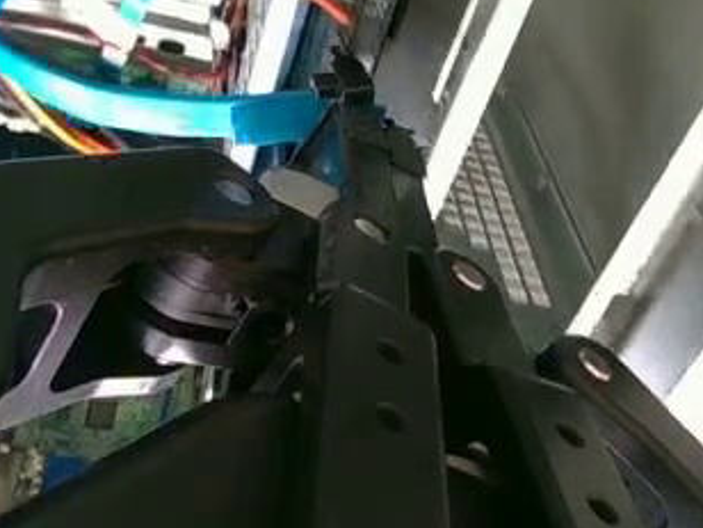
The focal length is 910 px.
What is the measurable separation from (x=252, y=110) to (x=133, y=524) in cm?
9.3

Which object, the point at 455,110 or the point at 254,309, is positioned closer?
the point at 254,309

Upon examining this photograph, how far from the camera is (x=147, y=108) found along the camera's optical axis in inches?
6.18

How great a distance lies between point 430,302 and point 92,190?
46 mm

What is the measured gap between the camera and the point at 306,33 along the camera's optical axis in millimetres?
174

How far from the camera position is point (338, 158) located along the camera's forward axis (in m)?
0.139

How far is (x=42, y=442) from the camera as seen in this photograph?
1.428 feet

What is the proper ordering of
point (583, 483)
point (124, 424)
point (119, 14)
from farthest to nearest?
1. point (124, 424)
2. point (119, 14)
3. point (583, 483)

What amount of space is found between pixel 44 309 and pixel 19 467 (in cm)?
38.3

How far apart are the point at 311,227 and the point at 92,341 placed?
0.110ft

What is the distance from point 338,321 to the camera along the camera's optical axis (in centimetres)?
9.3

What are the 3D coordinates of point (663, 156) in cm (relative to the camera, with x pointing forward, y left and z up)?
(22.2, -7.5, 2.6)

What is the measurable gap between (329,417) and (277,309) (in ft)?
0.109

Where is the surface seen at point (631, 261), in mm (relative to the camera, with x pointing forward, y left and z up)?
(186, -56, 1)

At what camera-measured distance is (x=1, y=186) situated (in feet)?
0.293

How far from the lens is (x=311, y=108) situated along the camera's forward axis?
0.152 metres

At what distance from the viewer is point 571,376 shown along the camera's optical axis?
116mm

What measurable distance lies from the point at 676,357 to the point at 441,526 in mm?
134

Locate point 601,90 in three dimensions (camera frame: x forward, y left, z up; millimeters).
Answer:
(254, -69, 48)

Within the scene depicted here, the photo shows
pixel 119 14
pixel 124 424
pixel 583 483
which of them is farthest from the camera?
pixel 124 424

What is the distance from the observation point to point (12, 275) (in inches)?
3.17

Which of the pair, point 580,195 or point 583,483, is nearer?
point 583,483
